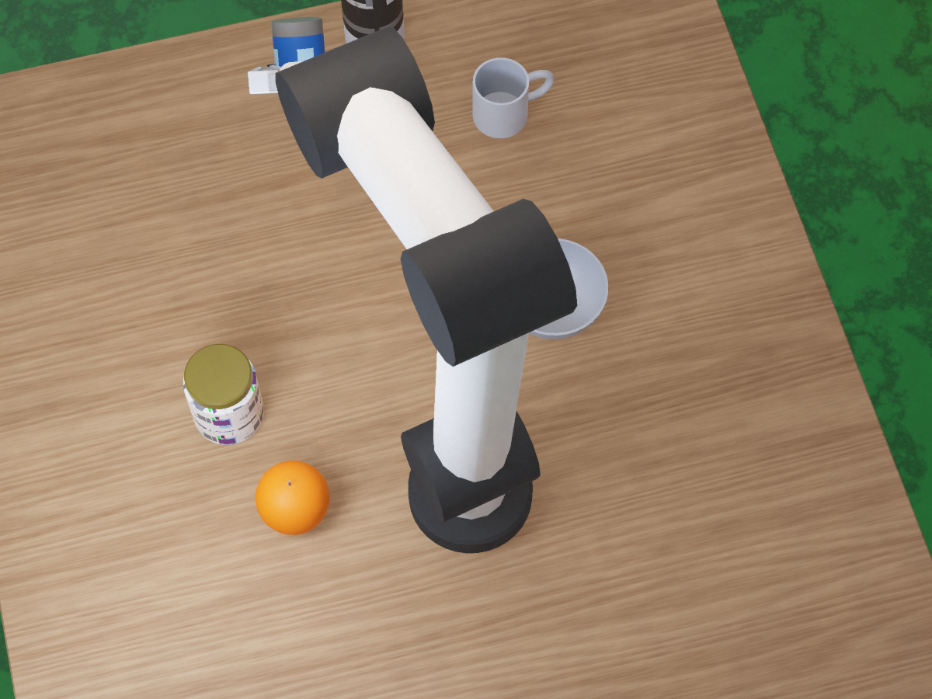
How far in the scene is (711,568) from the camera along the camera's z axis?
2168 millimetres

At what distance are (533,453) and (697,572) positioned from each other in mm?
255

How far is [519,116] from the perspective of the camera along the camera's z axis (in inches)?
93.77

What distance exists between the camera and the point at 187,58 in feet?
8.082

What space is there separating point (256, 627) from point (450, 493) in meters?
0.281

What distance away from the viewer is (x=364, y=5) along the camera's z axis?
7.731 ft

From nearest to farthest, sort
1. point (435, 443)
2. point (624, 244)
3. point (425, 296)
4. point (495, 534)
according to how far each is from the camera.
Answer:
point (425, 296), point (435, 443), point (495, 534), point (624, 244)

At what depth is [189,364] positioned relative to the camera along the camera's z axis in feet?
7.068

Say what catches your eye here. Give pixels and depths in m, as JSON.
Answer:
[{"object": "mug", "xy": [504, 96], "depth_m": 2.432}]

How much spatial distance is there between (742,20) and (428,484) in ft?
5.528

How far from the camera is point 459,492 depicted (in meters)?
2.047

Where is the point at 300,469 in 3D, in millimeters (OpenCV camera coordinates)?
(-182, 133, 2144)

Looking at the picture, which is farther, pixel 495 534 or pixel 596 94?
pixel 596 94

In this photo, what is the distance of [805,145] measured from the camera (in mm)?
3369

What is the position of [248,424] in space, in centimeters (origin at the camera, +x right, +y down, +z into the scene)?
(-24.7, 8.5, 220.2)

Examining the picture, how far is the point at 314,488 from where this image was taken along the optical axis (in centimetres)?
213.7

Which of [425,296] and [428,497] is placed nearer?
[425,296]

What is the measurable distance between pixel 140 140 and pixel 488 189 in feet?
1.437
